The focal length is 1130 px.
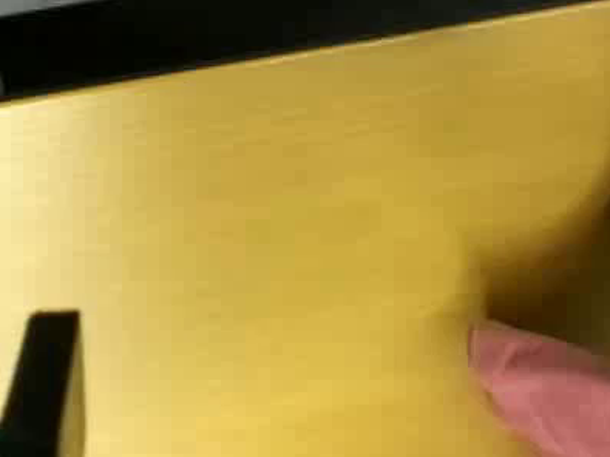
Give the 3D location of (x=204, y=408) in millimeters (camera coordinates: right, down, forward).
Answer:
(-55, 98, 613)

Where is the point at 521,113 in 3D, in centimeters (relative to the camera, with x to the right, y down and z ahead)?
(11.2, -6.0, 60.7)

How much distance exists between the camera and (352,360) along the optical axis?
618 millimetres

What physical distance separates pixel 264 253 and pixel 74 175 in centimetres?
10.8

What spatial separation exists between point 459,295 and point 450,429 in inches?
3.01

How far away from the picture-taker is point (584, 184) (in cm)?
61.9

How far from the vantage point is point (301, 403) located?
2.033ft

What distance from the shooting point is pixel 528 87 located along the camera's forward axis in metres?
0.606

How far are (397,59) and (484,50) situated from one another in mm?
46

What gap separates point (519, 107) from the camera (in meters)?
0.607

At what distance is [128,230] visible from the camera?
0.589 m

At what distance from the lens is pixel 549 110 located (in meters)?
0.609

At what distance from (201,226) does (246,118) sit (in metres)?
0.061

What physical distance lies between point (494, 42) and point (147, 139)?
18.7 centimetres

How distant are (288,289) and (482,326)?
4.10 inches

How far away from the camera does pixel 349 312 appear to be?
0.613 metres

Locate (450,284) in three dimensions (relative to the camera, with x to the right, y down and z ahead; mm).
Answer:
(77, 30, 618)

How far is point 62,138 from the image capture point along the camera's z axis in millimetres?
575
